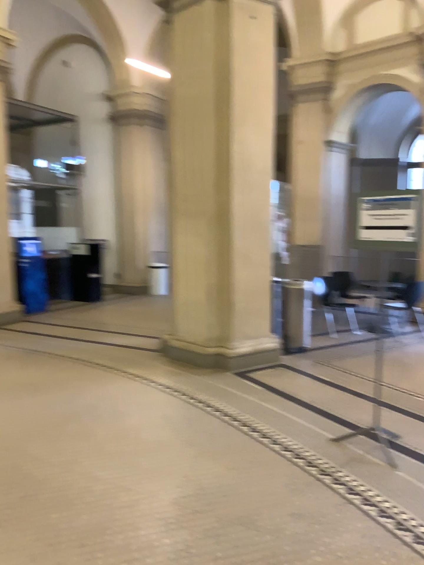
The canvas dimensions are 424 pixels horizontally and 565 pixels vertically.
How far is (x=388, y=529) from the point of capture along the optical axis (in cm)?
245

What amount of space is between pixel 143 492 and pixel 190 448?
0.61m

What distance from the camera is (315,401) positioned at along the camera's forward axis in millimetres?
4219

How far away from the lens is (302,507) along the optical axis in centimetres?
265

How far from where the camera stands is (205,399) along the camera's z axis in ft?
14.1

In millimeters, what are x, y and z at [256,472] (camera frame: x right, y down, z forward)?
(288, 1251, 3018)

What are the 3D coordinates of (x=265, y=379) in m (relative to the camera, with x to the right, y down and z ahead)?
(0.55, 1.06, 4.84)

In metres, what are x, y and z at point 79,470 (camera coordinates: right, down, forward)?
(-0.85, 1.25, 3.04)

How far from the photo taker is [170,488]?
2844mm

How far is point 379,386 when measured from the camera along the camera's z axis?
4.58 metres

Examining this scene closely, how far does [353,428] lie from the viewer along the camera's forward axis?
3.68m

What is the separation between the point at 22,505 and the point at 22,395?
1838 millimetres

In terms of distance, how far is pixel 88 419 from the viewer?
151 inches

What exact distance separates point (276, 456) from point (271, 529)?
0.77m

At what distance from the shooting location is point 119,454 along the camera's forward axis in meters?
3.24
